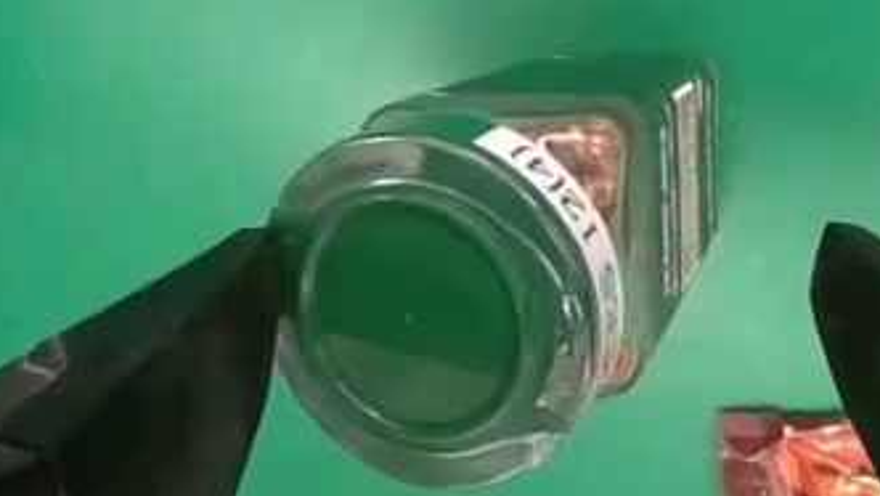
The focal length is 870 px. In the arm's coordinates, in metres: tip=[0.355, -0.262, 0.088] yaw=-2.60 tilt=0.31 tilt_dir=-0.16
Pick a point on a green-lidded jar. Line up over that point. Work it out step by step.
Green-lidded jar: at (494, 229)
Where the gripper would land: (568, 274)
Error right in the image ≈ -0.005 m
Error up in the image ≈ 0.010 m
Image right, in the arm's axes = (cos(yaw), sin(yaw)) = (cos(-2.60), sin(-2.60)) = (-0.857, -0.516)
Image up, in the arm's axes = (-sin(yaw), cos(yaw)) = (0.516, -0.857)
Move = error right * image right + error up * image up = -0.005 * (-0.857, -0.516) + 0.010 * (0.516, -0.857) = (0.009, -0.006) m
New position = tip + move = (0.355, -0.262) + (0.009, -0.006) = (0.364, -0.268) m
Distance to move = sqrt(0.009^2 + (-0.006)^2) = 0.011 m
Lined up before moving (within 0.02 m)? 0.011 < 0.02, so yes
